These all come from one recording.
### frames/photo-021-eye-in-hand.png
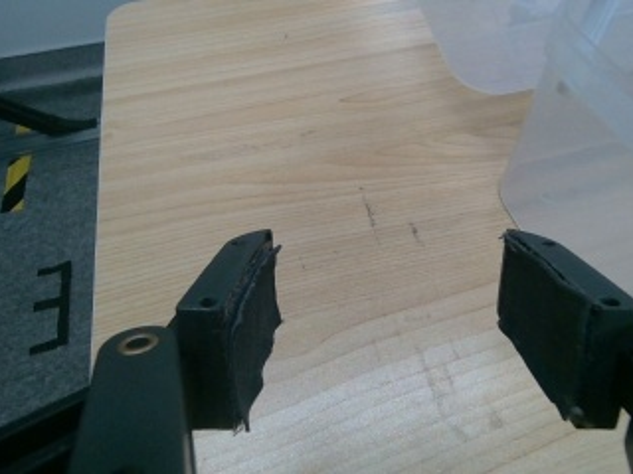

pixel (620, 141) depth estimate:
5.9 inches
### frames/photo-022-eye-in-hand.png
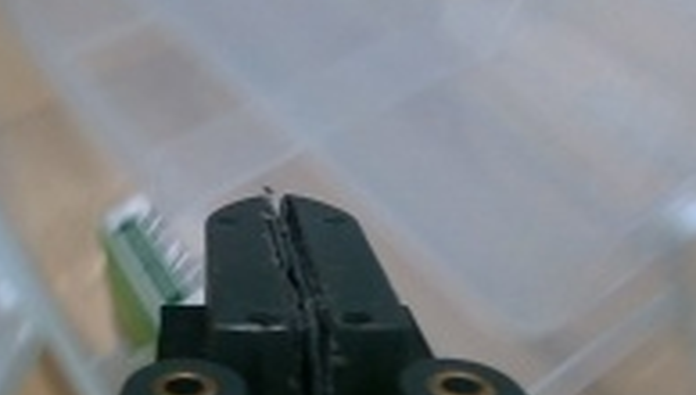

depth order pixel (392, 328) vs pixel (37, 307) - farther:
Pixel (37, 307)
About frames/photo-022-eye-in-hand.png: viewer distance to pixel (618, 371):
13.0 inches
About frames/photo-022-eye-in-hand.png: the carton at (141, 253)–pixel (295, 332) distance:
6.0 inches
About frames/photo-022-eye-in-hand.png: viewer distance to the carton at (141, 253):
8.9 inches
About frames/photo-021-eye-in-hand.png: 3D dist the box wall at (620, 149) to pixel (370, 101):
6.9 inches
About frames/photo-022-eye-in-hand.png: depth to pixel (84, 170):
14.6 inches
